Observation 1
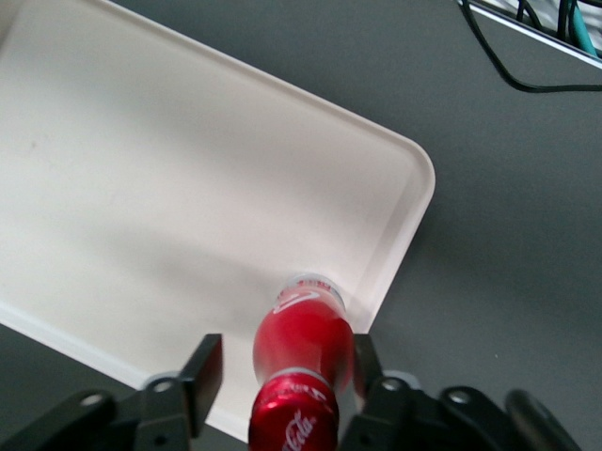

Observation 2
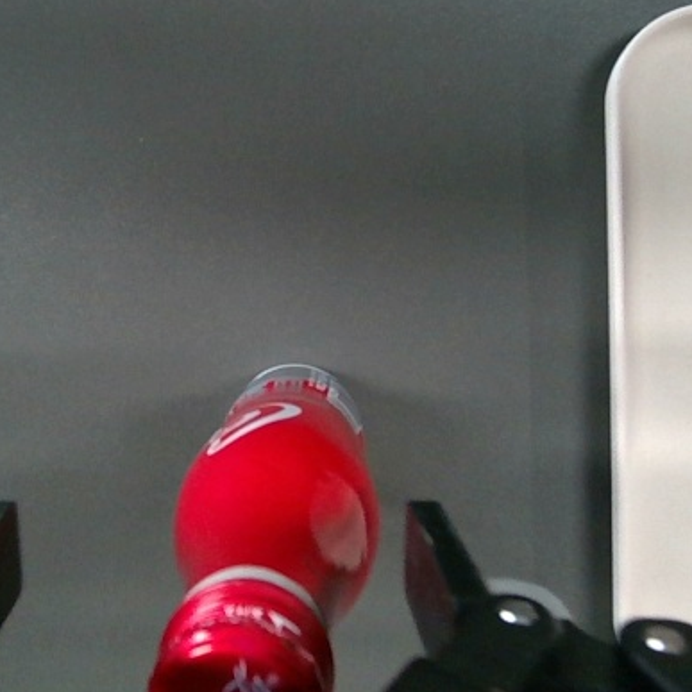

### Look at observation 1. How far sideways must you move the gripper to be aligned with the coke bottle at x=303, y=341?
right by 1 centimetre

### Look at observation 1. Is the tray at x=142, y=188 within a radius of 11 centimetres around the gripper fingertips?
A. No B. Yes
A. No

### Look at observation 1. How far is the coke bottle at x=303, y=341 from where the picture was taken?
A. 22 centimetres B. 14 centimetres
B. 14 centimetres

